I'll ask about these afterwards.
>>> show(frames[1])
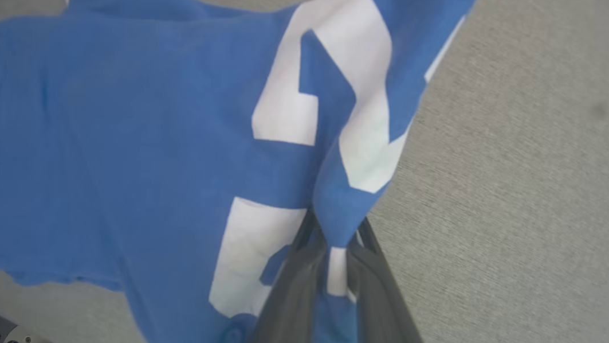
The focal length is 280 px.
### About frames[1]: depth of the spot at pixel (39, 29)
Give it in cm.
14.8

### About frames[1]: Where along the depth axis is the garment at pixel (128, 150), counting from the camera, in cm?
13.7

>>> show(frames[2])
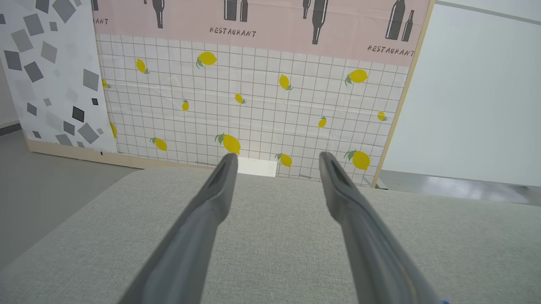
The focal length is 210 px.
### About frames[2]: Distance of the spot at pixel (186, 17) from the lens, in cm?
75.3

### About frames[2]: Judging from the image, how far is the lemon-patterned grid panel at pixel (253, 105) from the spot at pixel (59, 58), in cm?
86.9

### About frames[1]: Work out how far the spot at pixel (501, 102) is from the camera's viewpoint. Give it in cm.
17.4

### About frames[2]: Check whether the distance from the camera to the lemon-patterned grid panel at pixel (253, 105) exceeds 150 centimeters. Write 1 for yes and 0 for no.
0

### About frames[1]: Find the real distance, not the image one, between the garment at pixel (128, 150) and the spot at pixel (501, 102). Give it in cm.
21.4

